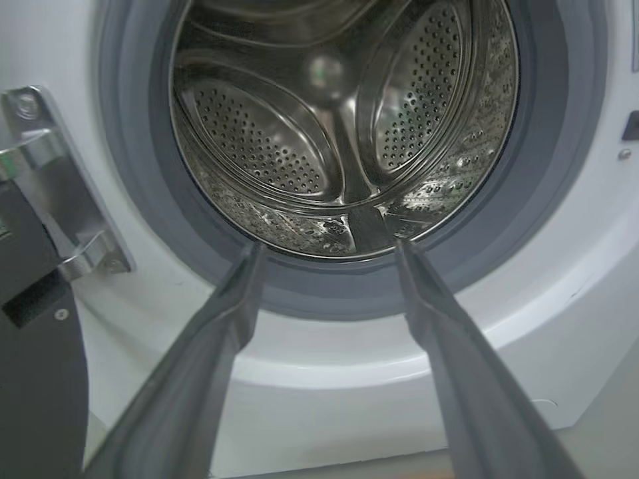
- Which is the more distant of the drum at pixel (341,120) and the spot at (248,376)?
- the drum at pixel (341,120)
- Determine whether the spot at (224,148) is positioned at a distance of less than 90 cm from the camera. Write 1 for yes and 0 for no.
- 1
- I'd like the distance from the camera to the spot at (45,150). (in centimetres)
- 20.5 cm
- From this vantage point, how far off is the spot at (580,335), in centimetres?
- 33.2 cm
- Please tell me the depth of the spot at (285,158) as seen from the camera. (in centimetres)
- 62.8 cm
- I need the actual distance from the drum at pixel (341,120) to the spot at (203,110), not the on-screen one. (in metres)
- 0.241 m
